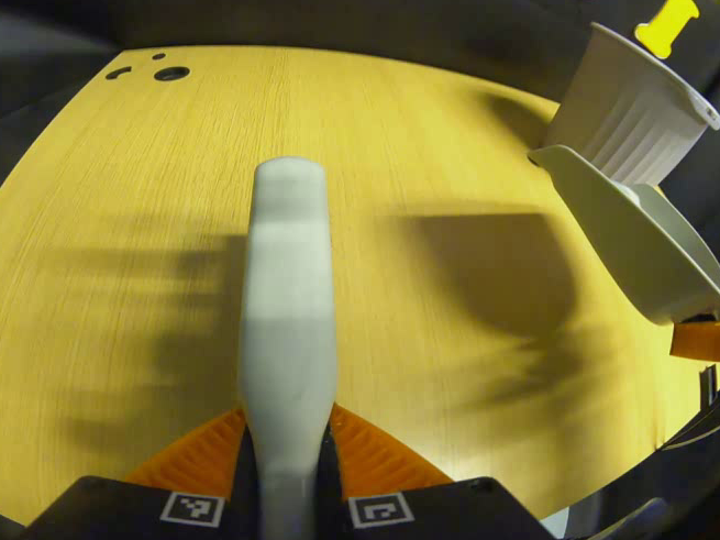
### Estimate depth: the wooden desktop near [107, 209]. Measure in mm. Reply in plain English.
The estimated depth of the wooden desktop near [107, 209] from the camera is 253 millimetres.

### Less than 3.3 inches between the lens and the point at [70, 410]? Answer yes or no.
No

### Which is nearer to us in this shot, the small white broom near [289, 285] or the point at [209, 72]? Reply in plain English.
Of the two, the small white broom near [289, 285] and the point at [209, 72], the one nearest the camera is the small white broom near [289, 285].

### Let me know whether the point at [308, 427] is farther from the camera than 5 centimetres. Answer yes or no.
Yes

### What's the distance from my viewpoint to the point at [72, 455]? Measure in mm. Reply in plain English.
Looking through the camera, the point at [72, 455] is about 143 millimetres away.

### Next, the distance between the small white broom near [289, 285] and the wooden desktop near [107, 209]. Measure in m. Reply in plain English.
From the small white broom near [289, 285] to the wooden desktop near [107, 209] it is 0.248 metres.

